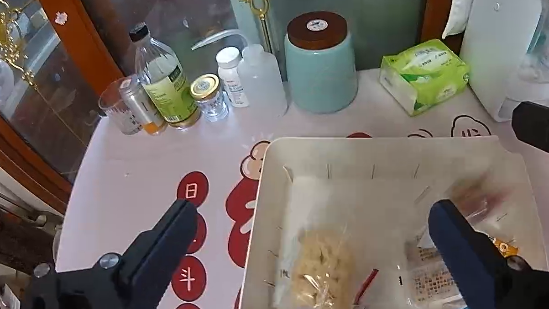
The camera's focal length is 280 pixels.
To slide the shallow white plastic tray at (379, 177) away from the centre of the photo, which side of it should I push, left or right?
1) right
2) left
2) left
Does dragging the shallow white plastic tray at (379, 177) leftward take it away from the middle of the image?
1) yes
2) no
2) no
